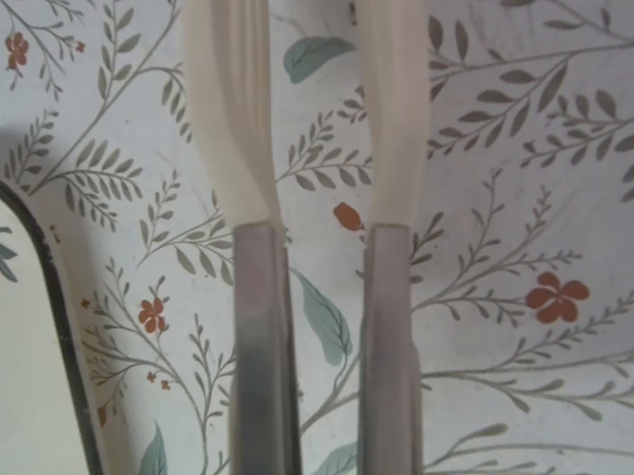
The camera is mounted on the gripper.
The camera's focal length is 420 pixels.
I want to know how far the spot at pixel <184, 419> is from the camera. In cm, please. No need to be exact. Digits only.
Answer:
16
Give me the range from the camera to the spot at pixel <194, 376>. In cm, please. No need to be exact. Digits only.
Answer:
16
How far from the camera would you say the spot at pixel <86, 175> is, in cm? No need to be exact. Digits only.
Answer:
17
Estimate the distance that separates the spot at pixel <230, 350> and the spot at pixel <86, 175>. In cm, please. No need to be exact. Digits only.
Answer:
9
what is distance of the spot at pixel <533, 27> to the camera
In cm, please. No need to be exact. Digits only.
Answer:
11
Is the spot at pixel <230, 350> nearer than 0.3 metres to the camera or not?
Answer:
Yes
